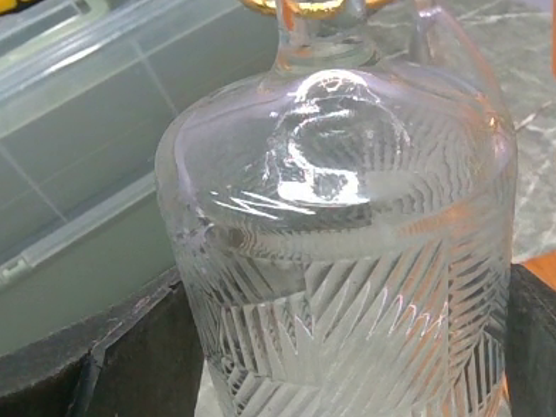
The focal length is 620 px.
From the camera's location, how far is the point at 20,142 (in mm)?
446

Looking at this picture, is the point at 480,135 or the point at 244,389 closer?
the point at 480,135

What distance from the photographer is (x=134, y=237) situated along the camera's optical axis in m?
0.52

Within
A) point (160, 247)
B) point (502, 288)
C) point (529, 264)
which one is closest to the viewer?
point (502, 288)

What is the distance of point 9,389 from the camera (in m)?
0.08

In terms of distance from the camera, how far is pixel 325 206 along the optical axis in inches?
3.76

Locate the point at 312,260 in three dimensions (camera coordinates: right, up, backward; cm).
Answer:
(0.6, -0.8, -9.9)

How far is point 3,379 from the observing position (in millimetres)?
85

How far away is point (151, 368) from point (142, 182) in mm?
392

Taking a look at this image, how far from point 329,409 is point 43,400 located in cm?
5.2

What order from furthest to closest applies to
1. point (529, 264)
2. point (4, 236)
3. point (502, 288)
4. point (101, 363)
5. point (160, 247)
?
1. point (160, 247)
2. point (4, 236)
3. point (529, 264)
4. point (502, 288)
5. point (101, 363)

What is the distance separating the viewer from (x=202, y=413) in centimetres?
47.1

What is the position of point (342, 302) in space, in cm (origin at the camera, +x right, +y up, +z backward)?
(1.1, -1.6, -10.2)

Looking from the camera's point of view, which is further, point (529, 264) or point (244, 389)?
point (529, 264)

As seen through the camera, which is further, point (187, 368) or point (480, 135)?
point (187, 368)

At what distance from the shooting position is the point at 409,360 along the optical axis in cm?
10.8

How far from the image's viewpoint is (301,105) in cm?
10.2

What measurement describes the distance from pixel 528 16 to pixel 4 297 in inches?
22.76

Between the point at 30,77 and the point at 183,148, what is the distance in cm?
37.0

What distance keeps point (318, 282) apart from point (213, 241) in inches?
0.74

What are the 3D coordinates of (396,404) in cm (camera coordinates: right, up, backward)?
(2.2, -3.6, -11.2)

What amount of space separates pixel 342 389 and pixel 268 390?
0.047ft

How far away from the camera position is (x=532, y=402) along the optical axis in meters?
0.11
